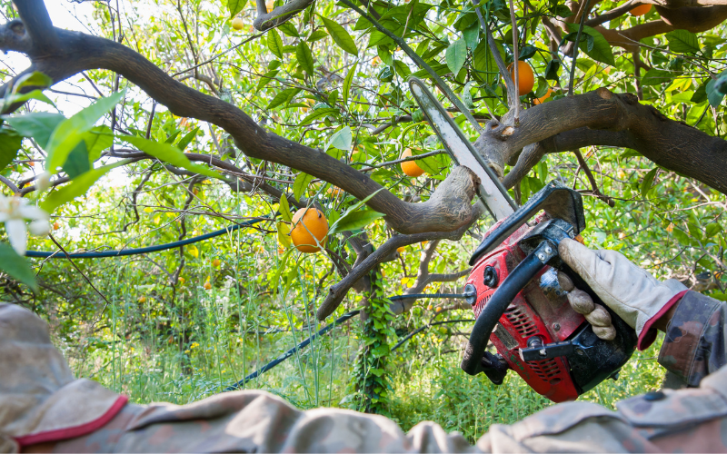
[request] For this image, is the camera closer to the red chainsaw body or not, when compared with the spot at pixel column 262, row 139? Return JSON.
[reply] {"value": false}
[request] Looking at this photo, what's the depth of the beige work glove located at column 621, row 283 (cm)? Return JSON.
[reply] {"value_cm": 69.2}
[request] what depth is the chainsaw top handle located at column 532, row 264 at
Use cm. Return JSON.
[reply] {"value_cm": 74.4}
[request] How far away does the spot at pixel column 487, row 183 sit from the point where this was shot (cm)? Return JSON.
[reply] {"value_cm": 86.2}
[request] Between the spot at pixel column 725, row 387 and the spot at pixel column 313, row 165, what's closest to the camera? Return JSON.
[reply] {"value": "spot at pixel column 725, row 387"}
